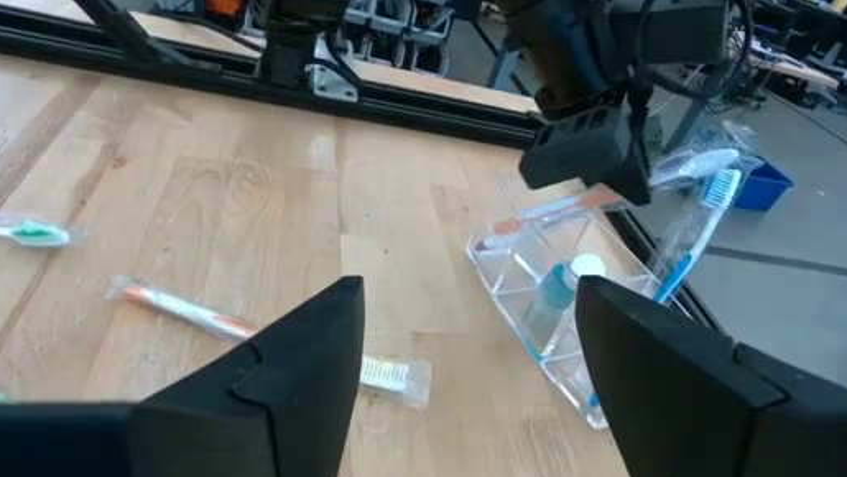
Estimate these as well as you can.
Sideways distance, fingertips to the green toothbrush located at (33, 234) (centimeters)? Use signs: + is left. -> +25.5
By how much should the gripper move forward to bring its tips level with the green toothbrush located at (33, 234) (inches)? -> 8.2
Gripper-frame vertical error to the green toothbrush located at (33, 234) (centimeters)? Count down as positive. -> +7.9
